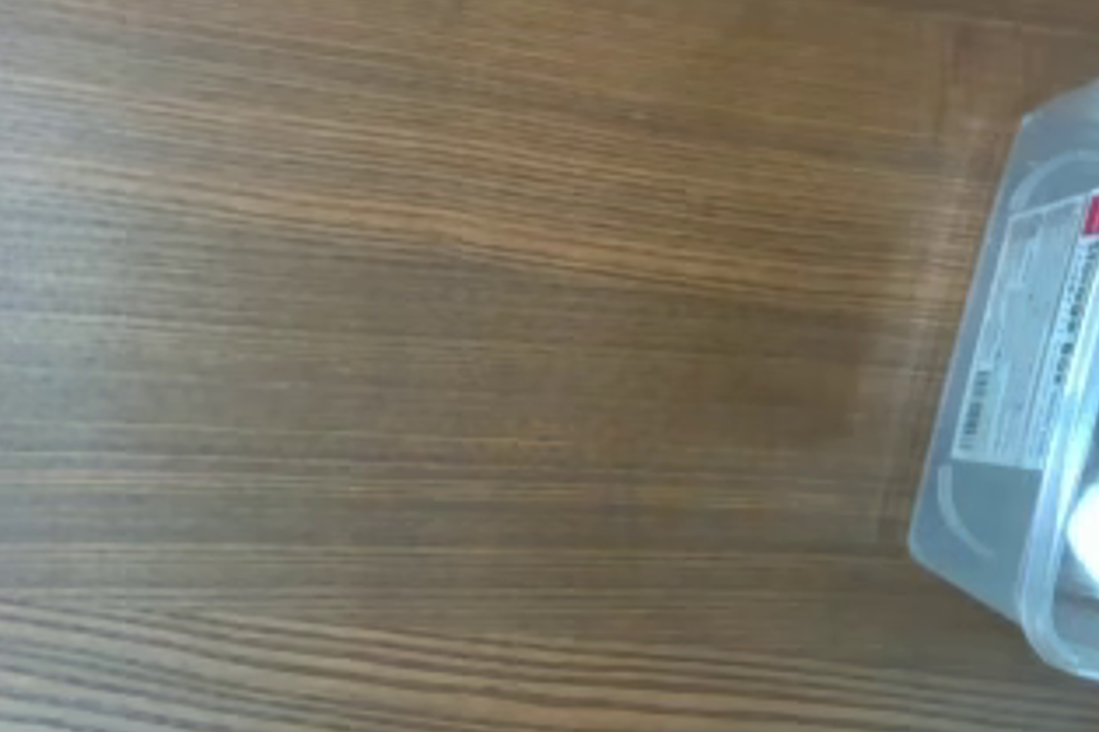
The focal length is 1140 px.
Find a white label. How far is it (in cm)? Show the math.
Position in the image: (1051, 236)
Endpoints: (997, 463), (1063, 202)
Span in the image = √((1063 − 997)² + (463 − 202)²) = 269 px
Physical span ≈ 7.8 cm
Depth = focal length × physical span / span in the image = 1140 × 7.8 / 269 = 33.1 cm
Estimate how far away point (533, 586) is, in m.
0.373
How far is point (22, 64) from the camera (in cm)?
33.6
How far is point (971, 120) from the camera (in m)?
0.384
